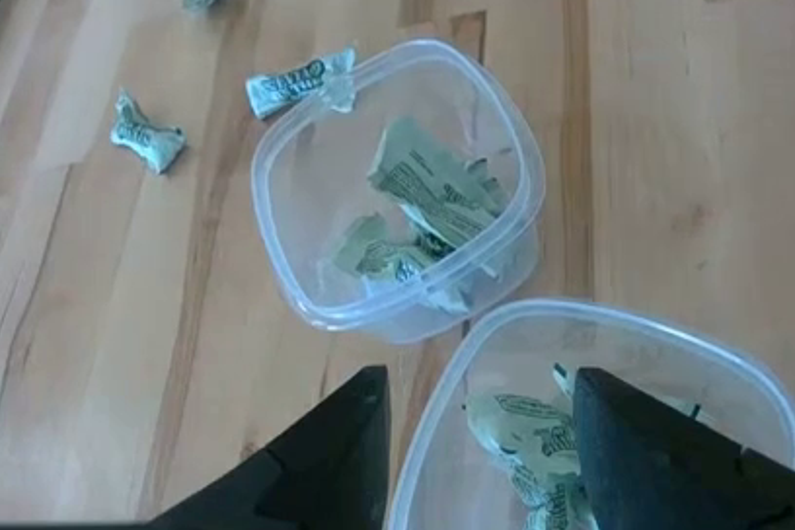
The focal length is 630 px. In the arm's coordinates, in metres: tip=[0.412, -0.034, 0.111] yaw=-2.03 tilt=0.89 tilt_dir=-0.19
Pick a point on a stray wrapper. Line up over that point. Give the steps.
Stray wrapper: pixel (151, 141)
Spot straight below the gripper: (539, 466)
Offset right in the image ≈ -0.179 m
Offset up in the image ≈ 0.173 m
Image right, in the arm's axes = (cos(yaw), sin(yaw)) = (cos(-2.03), sin(-2.03)) = (-0.443, -0.896)
Image up, in the arm's axes = (-sin(yaw), cos(yaw)) = (0.896, -0.443)
Move = offset right * image right + offset up * image up = -0.179 * (-0.443, -0.896) + 0.173 * (0.896, -0.443) = (0.234, 0.084) m
Goal = tip + move = (0.412, -0.034) + (0.234, 0.084) = (0.646, 0.050) m
Distance to move = sqrt(0.234^2 + 0.084^2) = 0.249 m
Lined up before moving (within 0.02 m)? 0.249 >= 0.02, so no
